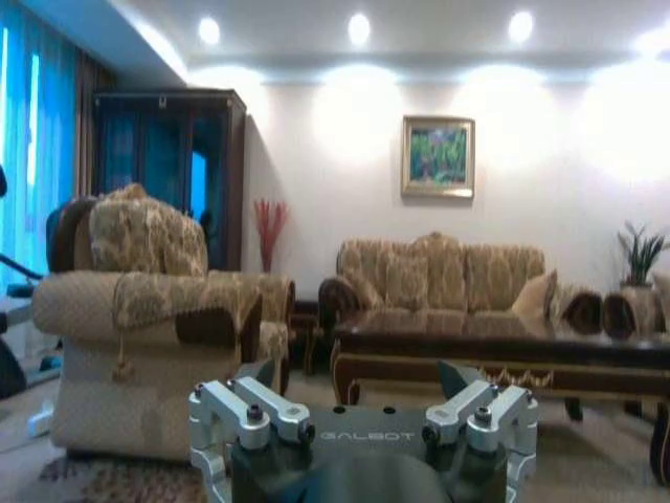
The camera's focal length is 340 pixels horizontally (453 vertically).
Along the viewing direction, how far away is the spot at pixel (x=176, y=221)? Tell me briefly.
Approximately 2.13 meters.
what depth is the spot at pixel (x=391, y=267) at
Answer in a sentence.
It's roughly 3.27 meters from the lens.
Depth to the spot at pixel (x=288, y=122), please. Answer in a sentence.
The camera is 3.86 meters from the spot at pixel (x=288, y=122).
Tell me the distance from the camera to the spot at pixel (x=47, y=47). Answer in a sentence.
The camera is 3.23 meters from the spot at pixel (x=47, y=47).
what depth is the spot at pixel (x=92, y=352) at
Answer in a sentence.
Its depth is about 1.58 meters.
